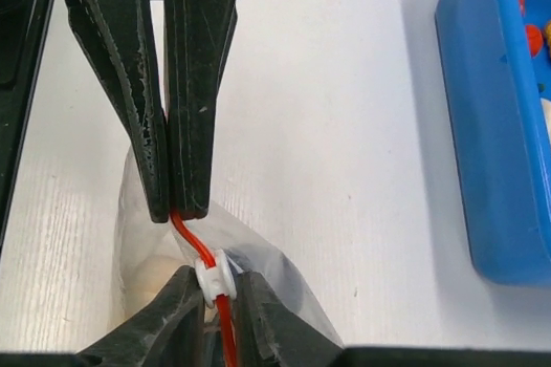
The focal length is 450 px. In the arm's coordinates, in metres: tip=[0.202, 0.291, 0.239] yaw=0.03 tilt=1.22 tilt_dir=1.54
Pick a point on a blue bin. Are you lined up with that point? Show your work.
Blue bin: at (526, 255)
Where the gripper would land if it went straight down: (220, 279)
Error right in the picture ≈ 0.261 m
Error up in the picture ≈ 0.063 m
Picture right, in the arm's axes = (cos(yaw), sin(yaw)) = (cos(0.03), sin(0.03)) = (1.000, 0.030)
Picture up, in the arm's axes = (-sin(yaw), cos(yaw)) = (-0.030, 1.000)
Move = error right * picture right + error up * picture up = 0.261 * (1.000, 0.030) + 0.063 * (-0.030, 1.000) = (0.259, 0.071) m
Target = tip + move = (0.202, 0.291) + (0.259, 0.071) = (0.461, 0.362) m
Distance to move = sqrt(0.259^2 + 0.071^2) = 0.269 m
Lined up (within 0.02 m)? 0.269 >= 0.02, so no
